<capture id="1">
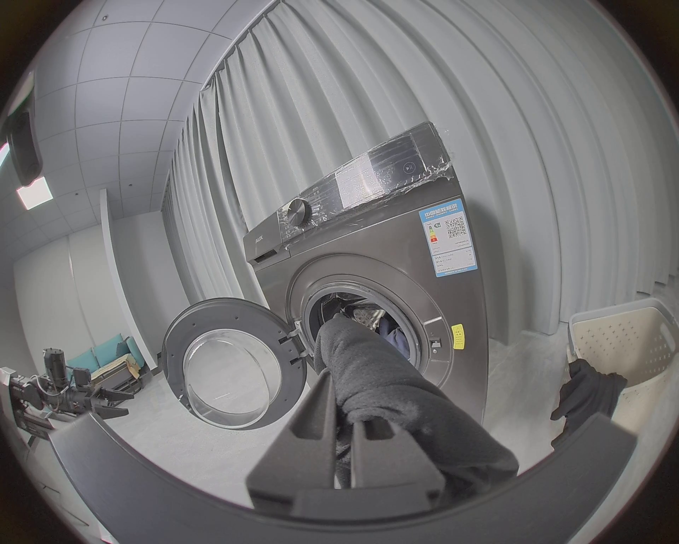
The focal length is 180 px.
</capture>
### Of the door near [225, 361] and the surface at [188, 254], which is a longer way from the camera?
surface at [188, 254]

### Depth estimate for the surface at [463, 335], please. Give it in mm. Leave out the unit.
282

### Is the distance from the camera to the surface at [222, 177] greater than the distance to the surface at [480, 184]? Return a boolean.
true

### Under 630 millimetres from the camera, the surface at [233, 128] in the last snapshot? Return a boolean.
false

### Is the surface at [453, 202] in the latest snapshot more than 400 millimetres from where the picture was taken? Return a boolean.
false

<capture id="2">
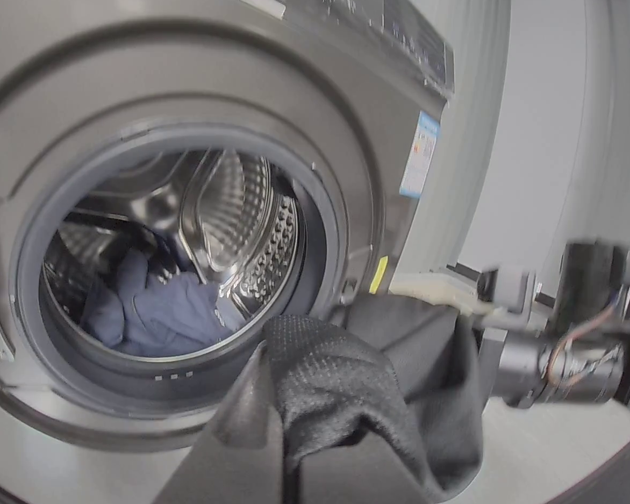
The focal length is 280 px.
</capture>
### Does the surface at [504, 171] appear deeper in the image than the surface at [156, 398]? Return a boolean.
true

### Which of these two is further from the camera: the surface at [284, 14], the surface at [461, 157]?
surface at [461, 157]

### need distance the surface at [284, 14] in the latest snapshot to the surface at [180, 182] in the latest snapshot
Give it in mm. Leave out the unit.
355

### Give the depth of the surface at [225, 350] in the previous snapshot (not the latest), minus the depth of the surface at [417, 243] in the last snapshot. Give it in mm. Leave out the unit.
-1283

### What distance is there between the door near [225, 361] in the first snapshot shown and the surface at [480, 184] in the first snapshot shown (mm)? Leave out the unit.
1073

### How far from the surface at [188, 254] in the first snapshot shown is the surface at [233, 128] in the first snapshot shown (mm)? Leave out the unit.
1843

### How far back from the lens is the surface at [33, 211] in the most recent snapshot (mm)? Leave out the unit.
127

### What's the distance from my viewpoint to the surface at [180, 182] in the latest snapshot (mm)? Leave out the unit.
438

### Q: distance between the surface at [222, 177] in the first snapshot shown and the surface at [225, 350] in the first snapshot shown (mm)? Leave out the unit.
1408

